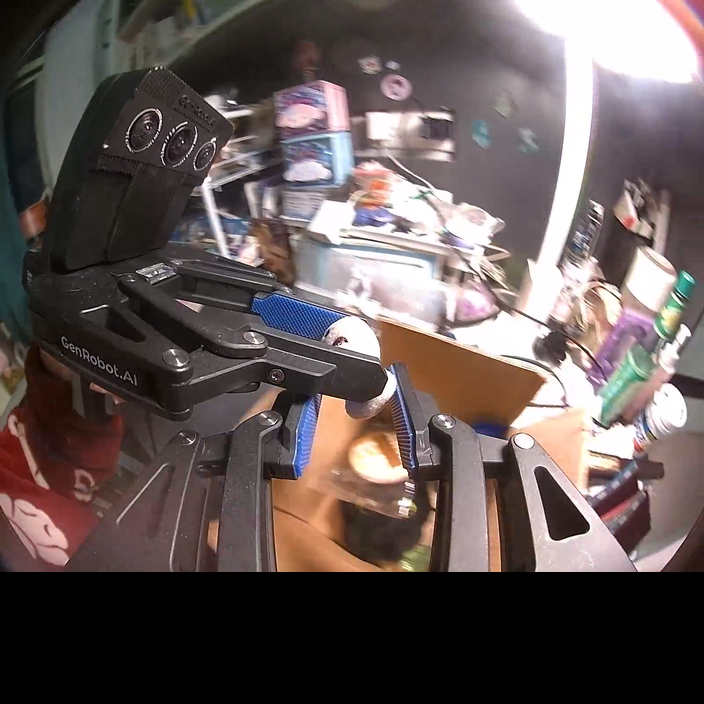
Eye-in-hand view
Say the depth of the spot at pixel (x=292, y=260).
50.9 centimeters

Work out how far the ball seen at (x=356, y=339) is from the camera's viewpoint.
12.2 centimeters

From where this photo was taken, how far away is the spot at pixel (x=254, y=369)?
7.6 centimeters

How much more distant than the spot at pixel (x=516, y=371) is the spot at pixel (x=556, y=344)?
15.7 centimeters

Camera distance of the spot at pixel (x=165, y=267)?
10.9 centimeters

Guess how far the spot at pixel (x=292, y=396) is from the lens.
9.1 centimeters

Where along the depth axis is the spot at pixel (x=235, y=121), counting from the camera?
39.9 centimeters

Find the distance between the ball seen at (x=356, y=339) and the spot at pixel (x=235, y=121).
48.1 centimeters

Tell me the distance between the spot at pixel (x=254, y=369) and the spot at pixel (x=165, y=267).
7.7 centimeters

